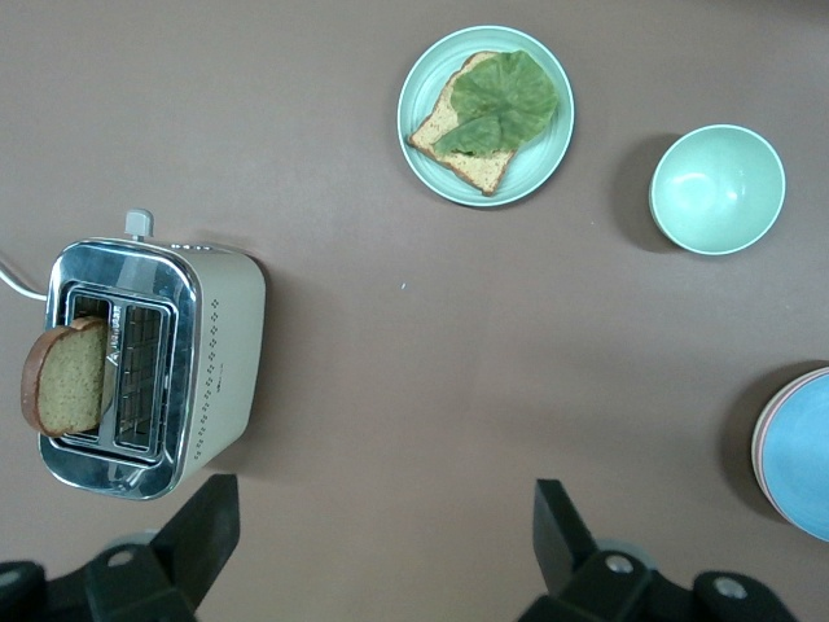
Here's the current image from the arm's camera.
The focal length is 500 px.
the silver toaster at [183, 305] left-right offset from the fingertips - 20.8 cm left
axial distance tip to the silver toaster - 30.4 cm
